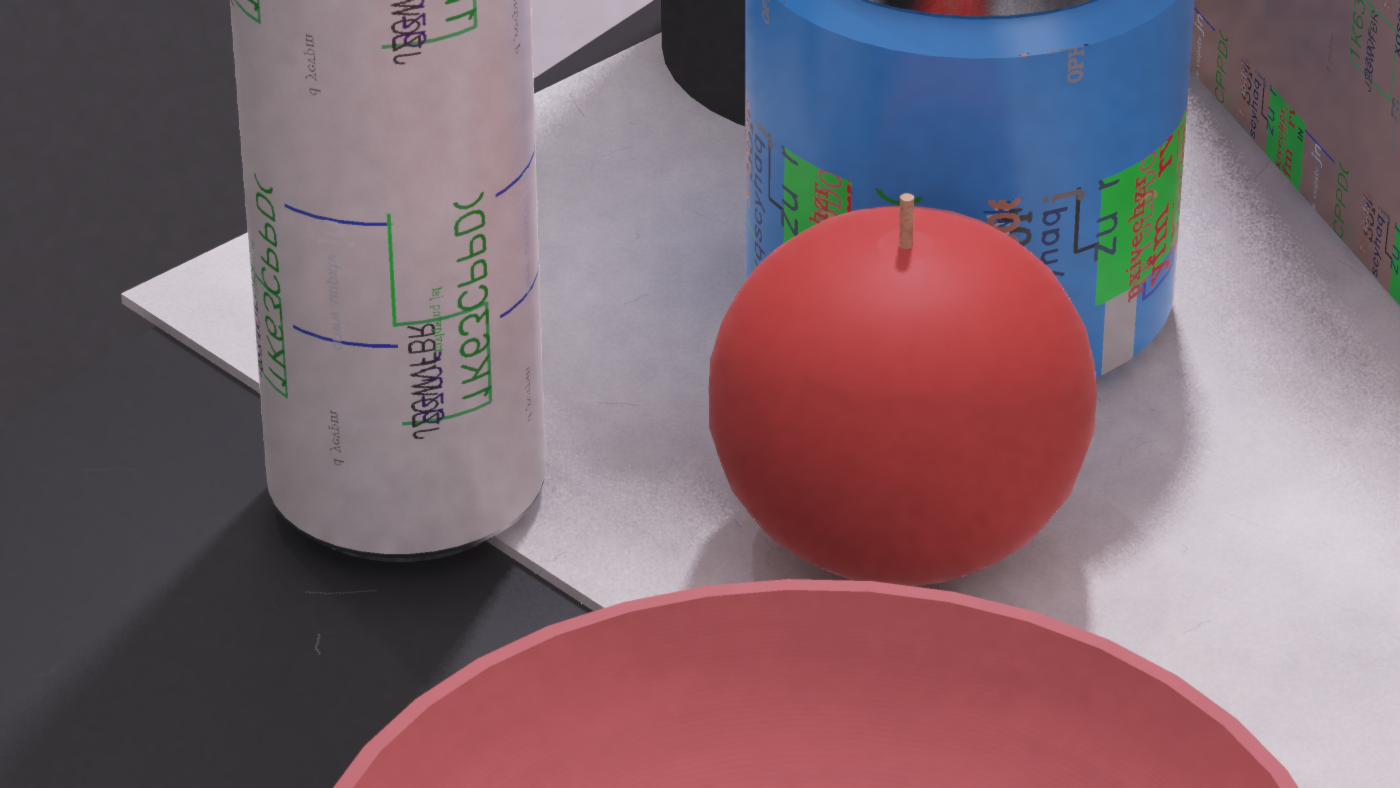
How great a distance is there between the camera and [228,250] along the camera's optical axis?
2.944 ft

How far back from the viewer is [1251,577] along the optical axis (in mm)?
804

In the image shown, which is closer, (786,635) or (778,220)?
(786,635)

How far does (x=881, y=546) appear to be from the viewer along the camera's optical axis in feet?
2.536

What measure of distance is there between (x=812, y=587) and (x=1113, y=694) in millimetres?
56

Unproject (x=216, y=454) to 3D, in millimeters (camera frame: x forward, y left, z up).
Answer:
(842, 94, -12)

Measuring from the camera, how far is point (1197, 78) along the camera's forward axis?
952mm

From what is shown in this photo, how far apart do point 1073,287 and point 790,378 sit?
8.6 centimetres

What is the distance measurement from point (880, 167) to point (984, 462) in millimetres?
76

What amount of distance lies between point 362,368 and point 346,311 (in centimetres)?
1.2

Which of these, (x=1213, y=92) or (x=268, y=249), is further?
(x=1213, y=92)

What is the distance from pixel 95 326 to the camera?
4.734 ft

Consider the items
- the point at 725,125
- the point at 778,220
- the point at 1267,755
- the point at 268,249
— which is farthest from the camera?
the point at 725,125

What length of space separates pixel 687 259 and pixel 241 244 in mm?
93

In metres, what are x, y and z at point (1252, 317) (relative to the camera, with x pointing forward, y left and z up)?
(0.875, -0.112, 0.015)

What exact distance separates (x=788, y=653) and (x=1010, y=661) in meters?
0.038

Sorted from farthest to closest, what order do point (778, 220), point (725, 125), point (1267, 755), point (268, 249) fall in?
point (725, 125) → point (778, 220) → point (268, 249) → point (1267, 755)

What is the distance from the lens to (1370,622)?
793mm

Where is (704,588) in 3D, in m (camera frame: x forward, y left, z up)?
(0.743, -0.001, -0.033)

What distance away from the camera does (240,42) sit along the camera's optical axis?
758 millimetres

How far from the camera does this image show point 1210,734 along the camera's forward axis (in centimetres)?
71.4

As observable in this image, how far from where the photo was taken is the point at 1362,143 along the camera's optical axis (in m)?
0.878
